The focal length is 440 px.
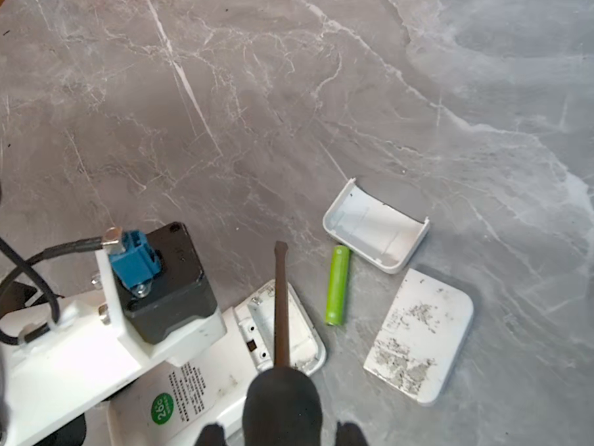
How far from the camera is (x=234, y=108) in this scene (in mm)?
354

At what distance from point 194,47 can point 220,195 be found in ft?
0.551

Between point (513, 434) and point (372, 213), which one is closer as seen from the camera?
point (513, 434)

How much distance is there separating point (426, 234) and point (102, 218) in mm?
252

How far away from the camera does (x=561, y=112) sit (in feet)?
0.849

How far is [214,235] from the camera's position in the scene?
1.012ft

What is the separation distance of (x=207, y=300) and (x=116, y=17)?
438mm

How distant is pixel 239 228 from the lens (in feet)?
0.995

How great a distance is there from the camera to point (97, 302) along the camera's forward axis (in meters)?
0.176

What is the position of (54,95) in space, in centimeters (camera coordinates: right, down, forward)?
(-26.5, -13.1, 46.4)

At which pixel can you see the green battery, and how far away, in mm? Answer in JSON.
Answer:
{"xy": [338, 286], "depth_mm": 251}

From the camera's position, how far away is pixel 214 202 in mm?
321

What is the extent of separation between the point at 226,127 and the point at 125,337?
22.0 centimetres

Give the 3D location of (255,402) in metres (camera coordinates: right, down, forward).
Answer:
(-0.009, 0.034, 0.092)

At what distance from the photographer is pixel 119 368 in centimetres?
17.1

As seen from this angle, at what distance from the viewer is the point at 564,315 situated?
0.217 meters

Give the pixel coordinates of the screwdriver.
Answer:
[282,302]

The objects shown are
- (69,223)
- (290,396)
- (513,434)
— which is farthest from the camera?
(69,223)

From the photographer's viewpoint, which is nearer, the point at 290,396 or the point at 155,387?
the point at 290,396
